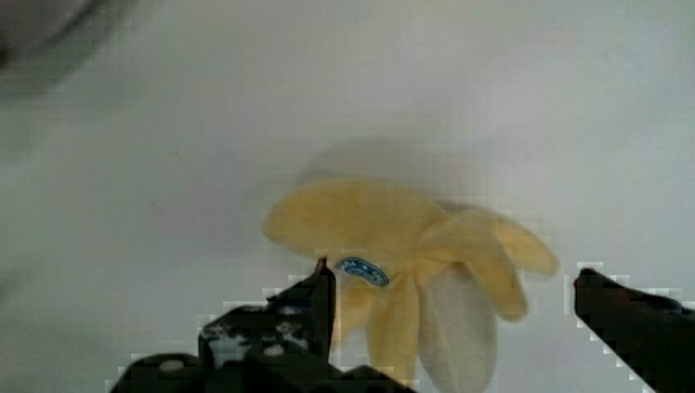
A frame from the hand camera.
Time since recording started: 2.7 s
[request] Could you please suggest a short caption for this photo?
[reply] Plush banana near a robot gripper
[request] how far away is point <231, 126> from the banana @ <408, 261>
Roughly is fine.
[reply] 99 millimetres
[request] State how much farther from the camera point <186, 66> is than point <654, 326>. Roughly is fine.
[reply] 99 millimetres
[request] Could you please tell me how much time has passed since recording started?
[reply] 2.7 s
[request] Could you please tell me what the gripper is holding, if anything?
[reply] It doesn't appear to be holding anything
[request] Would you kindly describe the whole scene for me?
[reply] A yellow, plush-looking peeled banana with a small blue oval label lies on a plain white surface. Two dark gripper fingers reach in from the lower part of the view, and part of a greyish object shows in the top left corner. The picture is somewhat blurry and softly lit.
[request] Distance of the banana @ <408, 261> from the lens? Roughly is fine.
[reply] 219 millimetres
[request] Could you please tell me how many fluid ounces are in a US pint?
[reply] There are 16 US fluid ounces in a US pint.
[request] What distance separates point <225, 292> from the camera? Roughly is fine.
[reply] 224 millimetres
